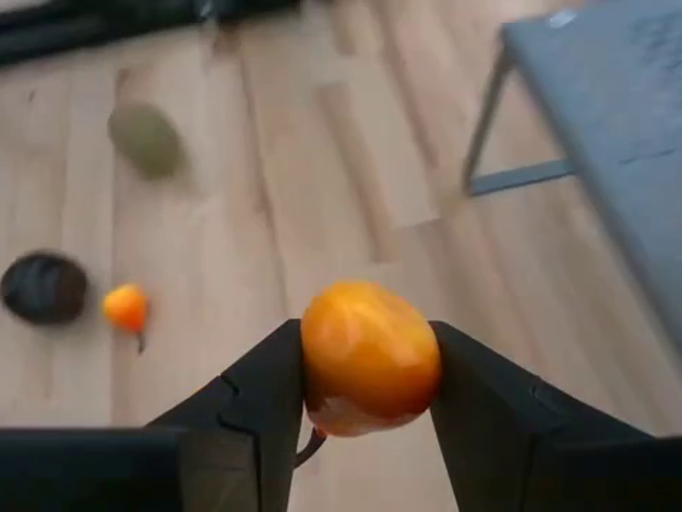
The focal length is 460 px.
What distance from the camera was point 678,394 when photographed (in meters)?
0.30

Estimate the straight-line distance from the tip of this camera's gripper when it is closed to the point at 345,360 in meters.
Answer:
0.03

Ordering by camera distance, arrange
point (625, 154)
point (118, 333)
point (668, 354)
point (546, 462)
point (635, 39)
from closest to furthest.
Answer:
1. point (546, 462)
2. point (625, 154)
3. point (635, 39)
4. point (668, 354)
5. point (118, 333)

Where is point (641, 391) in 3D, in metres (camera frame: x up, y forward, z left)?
(-0.090, 0.307, -0.200)

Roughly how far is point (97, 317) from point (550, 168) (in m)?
0.39

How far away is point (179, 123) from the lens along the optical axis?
0.45 metres

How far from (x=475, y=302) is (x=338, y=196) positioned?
0.14 metres

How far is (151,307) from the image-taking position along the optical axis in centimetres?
35.8

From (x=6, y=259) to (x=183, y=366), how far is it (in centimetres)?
19.7

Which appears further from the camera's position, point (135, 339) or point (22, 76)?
point (22, 76)

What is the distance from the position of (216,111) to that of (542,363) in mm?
362

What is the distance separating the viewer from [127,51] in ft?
1.63

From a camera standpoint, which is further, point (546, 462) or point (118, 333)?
point (118, 333)

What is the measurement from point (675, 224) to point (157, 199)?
0.37m

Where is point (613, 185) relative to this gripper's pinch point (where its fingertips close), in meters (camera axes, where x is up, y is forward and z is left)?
(0.050, 0.094, -0.111)

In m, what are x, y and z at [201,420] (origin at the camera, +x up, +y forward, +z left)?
(-0.021, 0.059, 0.018)

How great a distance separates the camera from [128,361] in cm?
33.9

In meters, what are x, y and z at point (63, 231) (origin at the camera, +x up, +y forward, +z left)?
(0.022, 0.397, 0.245)

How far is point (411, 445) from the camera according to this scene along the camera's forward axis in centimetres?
30.1

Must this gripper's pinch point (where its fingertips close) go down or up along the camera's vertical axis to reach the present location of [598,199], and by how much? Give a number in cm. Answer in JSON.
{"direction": "up", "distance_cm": 4.4}

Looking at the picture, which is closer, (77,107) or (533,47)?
(533,47)

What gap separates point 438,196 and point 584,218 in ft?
0.38

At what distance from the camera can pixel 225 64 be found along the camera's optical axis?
0.48 m

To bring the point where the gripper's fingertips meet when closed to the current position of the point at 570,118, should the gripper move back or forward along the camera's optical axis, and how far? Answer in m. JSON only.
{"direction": "forward", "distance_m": 0.112}

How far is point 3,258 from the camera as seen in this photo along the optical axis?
388 mm

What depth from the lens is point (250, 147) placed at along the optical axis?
424 millimetres

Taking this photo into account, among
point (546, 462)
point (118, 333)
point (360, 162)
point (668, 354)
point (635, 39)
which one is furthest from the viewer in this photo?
point (360, 162)
